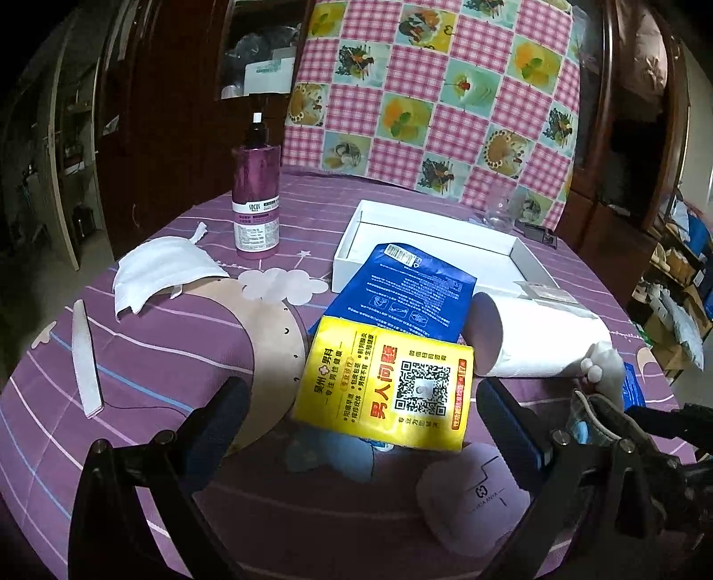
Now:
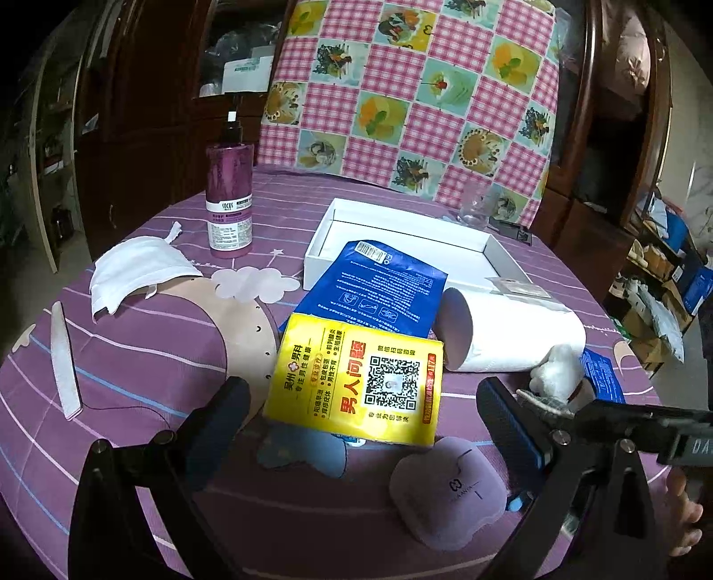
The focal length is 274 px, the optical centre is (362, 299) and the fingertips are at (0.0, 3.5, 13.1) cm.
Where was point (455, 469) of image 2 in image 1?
[481, 476]
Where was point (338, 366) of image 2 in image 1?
[369, 371]
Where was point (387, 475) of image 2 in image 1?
[414, 481]
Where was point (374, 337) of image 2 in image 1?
[405, 341]
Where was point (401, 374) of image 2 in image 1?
[432, 379]
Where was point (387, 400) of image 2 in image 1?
[417, 405]
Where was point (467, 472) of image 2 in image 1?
[493, 478]
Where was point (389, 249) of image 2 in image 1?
[419, 252]
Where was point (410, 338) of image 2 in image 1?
[441, 343]
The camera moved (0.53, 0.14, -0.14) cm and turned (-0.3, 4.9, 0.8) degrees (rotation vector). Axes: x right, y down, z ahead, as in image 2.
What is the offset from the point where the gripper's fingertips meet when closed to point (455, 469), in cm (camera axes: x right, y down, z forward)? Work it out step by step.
Match in image 1: (481, 476)
Lens distortion: too large to triangulate
Depth ~ 12.8 cm
Right of the camera ~ 5.3 cm
Down from the camera ~ 9.7 cm
Offset = (right, down, depth) - fingertips = (5.3, 9.7, 12.8) - (0.0, 3.5, 13.1) = (5.3, 6.2, -0.3) cm
Between the fingers? no
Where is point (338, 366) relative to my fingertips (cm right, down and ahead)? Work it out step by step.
Match in image 1: (369, 371)
Lens distortion: small
Corrected for the turn = (369, 371) rotated by (0.3, -4.9, -0.8) degrees = (347, 370)
Shift in x = 347 - 338 = 9 px, too small to triangulate
Depth ~ 15.8 cm
Right of the camera = (x - centre x) * depth / focal length = (338 - 362) * 15.8 / 274 = -1.4 cm
Down from the camera = (y - centre y) * depth / focal length = (366 - 299) * 15.8 / 274 = 3.9 cm
Offset = (right, down, depth) - fingertips = (-1.4, 3.9, 15.8) - (0.0, 3.5, 13.1) = (-1.4, 0.4, 2.7) cm
Between the fingers? no
